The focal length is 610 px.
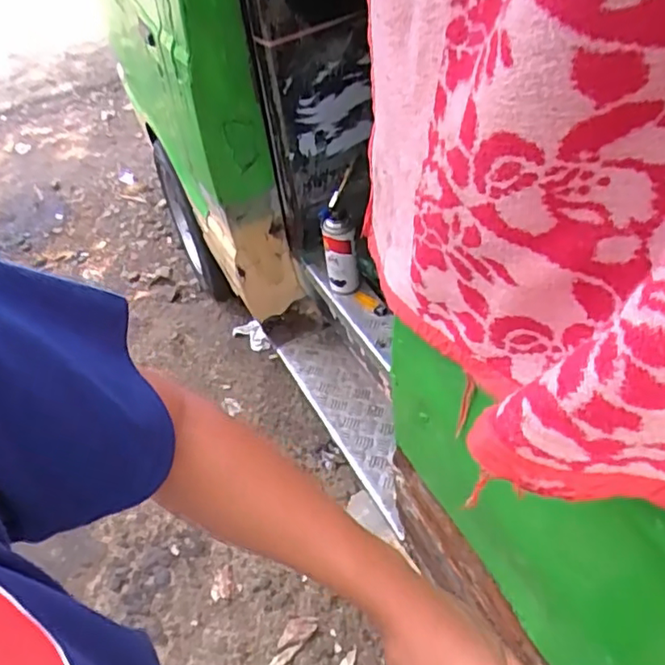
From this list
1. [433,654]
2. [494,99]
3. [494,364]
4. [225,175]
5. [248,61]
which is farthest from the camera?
[225,175]

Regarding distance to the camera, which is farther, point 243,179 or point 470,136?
point 243,179

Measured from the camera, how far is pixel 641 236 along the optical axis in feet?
1.113

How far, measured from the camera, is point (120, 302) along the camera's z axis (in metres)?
0.393

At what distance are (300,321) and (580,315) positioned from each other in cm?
113.1

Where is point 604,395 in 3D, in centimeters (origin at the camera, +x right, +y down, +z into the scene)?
(12.7, 2.9, 28.3)

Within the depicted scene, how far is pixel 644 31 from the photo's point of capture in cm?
26.5

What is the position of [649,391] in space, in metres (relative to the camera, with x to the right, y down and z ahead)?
(0.142, 0.026, 0.271)

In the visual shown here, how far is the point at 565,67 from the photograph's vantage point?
29.0 centimetres

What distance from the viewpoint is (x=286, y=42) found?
1020mm

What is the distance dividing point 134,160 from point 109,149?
168 millimetres

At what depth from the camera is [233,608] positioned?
129.7 centimetres

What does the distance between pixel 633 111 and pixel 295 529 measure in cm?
32.8

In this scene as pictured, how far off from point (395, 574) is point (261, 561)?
3.322 ft

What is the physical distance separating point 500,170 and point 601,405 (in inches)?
5.98

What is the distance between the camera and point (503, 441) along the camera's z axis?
347 millimetres

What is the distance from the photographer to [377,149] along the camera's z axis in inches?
24.76

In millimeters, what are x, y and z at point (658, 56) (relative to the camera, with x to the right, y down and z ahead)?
(147, -125, 273)

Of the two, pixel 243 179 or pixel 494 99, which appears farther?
pixel 243 179

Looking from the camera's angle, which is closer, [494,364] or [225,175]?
[494,364]

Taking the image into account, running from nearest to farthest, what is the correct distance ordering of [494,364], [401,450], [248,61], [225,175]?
[494,364], [401,450], [248,61], [225,175]

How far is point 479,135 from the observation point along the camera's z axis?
0.368 metres

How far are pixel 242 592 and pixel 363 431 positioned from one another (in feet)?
1.442
